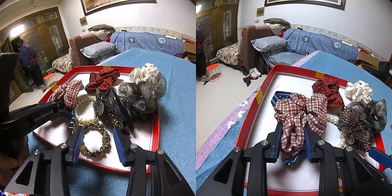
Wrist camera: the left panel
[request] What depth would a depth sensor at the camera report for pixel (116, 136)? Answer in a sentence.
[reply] Its depth is about 9.8 cm.
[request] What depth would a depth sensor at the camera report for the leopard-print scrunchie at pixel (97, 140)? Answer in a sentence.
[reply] Its depth is about 13.7 cm.
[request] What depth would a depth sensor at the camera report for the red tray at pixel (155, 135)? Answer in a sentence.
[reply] Its depth is about 11.3 cm.
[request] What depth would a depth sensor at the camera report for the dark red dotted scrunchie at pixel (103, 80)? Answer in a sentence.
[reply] Its depth is about 21.2 cm.
